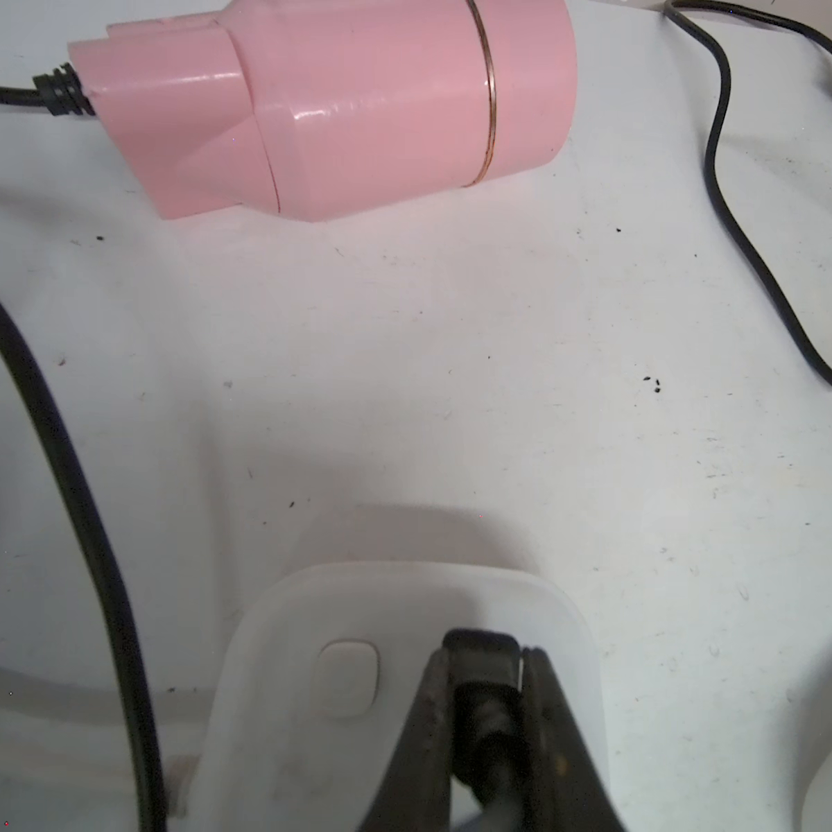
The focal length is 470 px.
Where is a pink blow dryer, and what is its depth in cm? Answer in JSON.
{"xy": [296, 108], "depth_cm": 14.4}
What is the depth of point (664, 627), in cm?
16.4
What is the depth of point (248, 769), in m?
0.121
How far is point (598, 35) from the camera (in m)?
0.281
